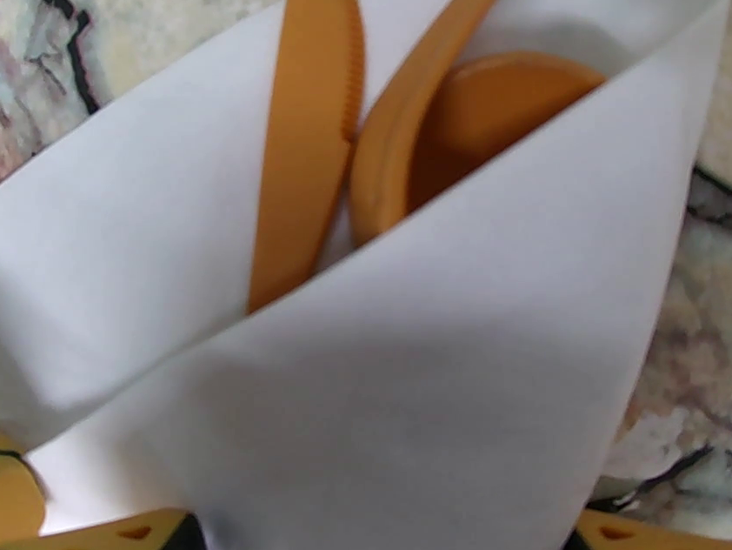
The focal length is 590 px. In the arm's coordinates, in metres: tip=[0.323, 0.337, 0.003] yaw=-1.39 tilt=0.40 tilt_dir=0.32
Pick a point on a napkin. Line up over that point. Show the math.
Napkin: pixel (386, 448)
Spot straight below the gripper: (393, 501)
Gap right in the image ≈ 0.000 m
Gap up in the image ≈ 0.015 m
Image right, in the arm's axes = (cos(yaw), sin(yaw)) = (cos(-1.39), sin(-1.39)) = (0.180, -0.984)
Image up, in the arm's axes = (-sin(yaw), cos(yaw)) = (0.984, 0.180)
Move = gap right · image right + gap up · image up = 0.000 · (0.180, -0.984) + 0.015 · (0.984, 0.180) = (0.015, 0.003) m
New position = tip + move = (0.323, 0.337) + (0.015, 0.003) = (0.338, 0.340) m
Length of the move = √(0.015² + 0.003²) = 0.015 m
Lined up before the move (within 0.02 m)? 0.015 < 0.02, so yes
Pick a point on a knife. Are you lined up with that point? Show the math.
Knife: pixel (320, 61)
Spot straight below the gripper: (393, 501)
Gap right in the image ≈ -0.010 m
Gap up in the image ≈ 0.072 m
Image right, in the arm's axes = (cos(yaw), sin(yaw)) = (cos(-1.39), sin(-1.39)) = (0.180, -0.984)
Image up, in the arm's axes = (-sin(yaw), cos(yaw)) = (0.984, 0.180)
Move = gap right · image right + gap up · image up = -0.010 · (0.180, -0.984) + 0.072 · (0.984, 0.180) = (0.069, 0.023) m
New position = tip + move = (0.323, 0.337) + (0.069, 0.023) = (0.392, 0.360) m
Length of the move = √(0.069² + 0.023²) = 0.073 m
Lined up (within 0.02 m)? 0.073 ≥ 0.02, so no
